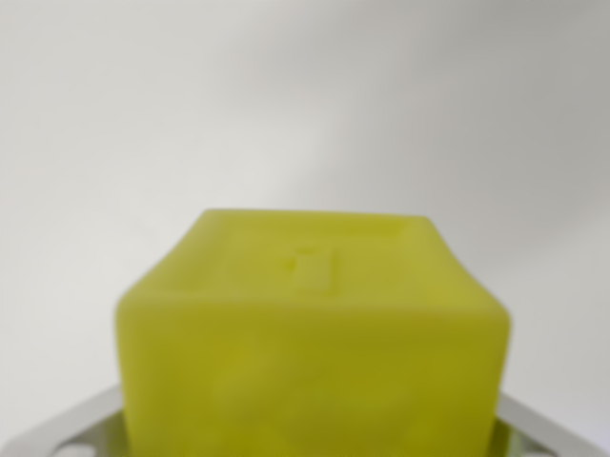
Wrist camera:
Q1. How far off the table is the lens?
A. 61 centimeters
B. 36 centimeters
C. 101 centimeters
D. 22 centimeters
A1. B

